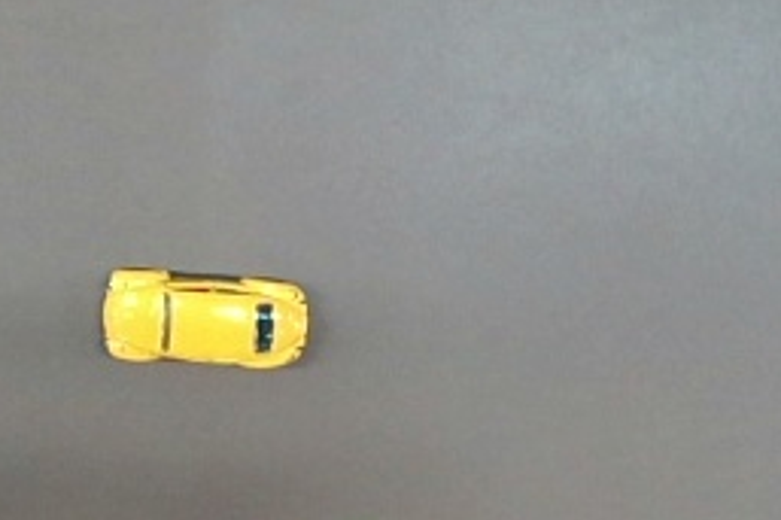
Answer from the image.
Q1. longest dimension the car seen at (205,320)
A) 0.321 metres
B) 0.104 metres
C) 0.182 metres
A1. B

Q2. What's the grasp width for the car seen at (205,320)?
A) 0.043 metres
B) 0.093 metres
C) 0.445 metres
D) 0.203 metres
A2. A

